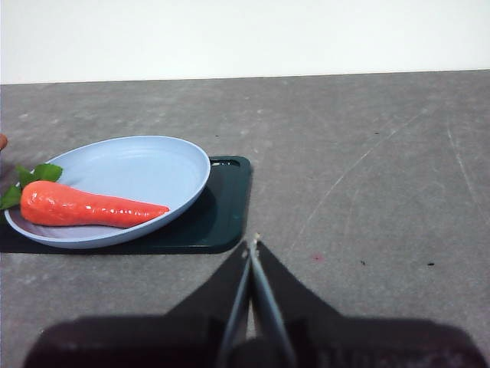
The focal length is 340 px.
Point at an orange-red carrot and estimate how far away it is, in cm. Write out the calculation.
Location: (88, 212)
Edge pixels: (21, 199), (151, 219)
Span in pixels = √((151 - 21)² + (219 - 199)²) = 132 px
Physical span ≈ 11.9 cm
Distance = focal length × physical span / span in pixels = 340 × 11.9 / 132 = 30.7 cm
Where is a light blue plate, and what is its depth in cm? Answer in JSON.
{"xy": [146, 164], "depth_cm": 41.5}
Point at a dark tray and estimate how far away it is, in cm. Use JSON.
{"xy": [223, 208], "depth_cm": 34.4}
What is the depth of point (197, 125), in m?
0.536
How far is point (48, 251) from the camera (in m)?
0.309
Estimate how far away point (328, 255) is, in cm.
28.9
